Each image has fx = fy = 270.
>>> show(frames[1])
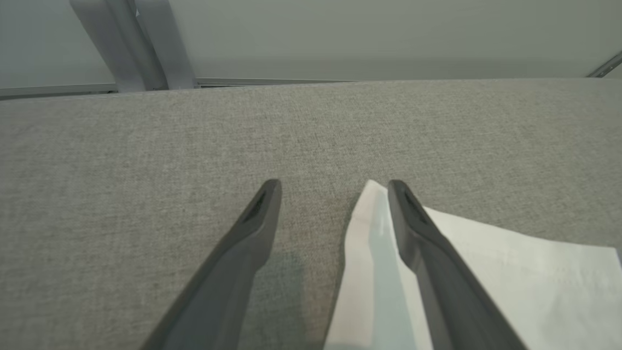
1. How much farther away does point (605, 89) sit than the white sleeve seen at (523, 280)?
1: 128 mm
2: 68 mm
2
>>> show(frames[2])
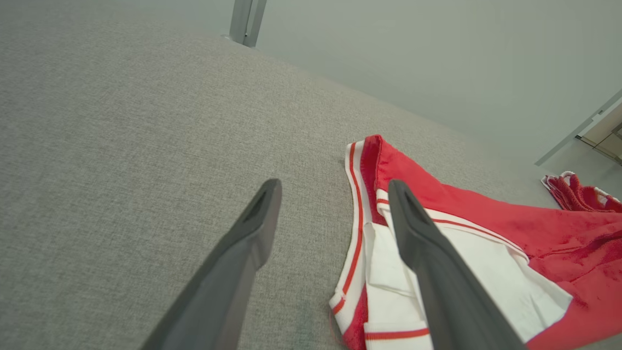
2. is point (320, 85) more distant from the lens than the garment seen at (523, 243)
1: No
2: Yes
2
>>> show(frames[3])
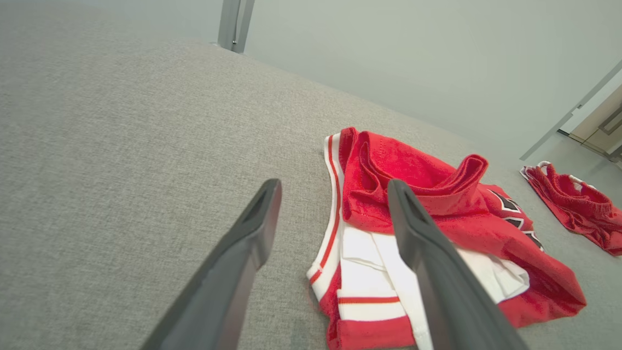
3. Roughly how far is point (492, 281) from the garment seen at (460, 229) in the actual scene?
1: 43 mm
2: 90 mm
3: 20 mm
1
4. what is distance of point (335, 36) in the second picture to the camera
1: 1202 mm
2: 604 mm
2
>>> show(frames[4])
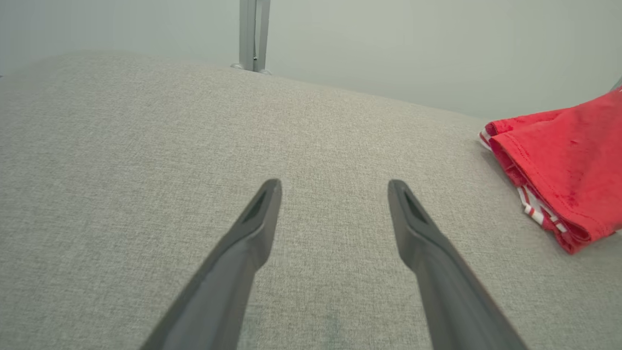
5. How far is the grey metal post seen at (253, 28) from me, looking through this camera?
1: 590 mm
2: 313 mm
1
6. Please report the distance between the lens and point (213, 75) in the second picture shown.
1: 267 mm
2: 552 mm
1
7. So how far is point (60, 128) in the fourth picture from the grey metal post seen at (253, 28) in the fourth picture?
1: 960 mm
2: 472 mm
2
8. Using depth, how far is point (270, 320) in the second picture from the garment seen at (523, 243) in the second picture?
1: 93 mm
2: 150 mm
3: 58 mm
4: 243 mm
4
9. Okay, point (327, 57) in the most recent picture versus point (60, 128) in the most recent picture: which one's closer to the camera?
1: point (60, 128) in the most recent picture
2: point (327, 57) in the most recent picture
1
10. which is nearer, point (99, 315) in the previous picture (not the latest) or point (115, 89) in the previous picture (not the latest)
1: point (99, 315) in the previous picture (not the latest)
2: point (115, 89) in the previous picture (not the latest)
1
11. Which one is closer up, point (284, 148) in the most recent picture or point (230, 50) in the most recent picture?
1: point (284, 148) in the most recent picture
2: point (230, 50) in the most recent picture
1
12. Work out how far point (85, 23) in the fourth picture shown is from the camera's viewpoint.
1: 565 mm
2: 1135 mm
1
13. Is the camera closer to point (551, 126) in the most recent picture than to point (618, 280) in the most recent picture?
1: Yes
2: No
2
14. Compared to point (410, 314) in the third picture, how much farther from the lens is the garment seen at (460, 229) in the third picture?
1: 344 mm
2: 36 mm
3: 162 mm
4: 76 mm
2
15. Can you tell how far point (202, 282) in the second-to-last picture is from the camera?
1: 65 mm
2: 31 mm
1
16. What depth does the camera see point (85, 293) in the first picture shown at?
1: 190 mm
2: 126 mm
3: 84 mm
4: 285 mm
3
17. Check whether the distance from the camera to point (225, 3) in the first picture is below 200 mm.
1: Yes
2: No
2
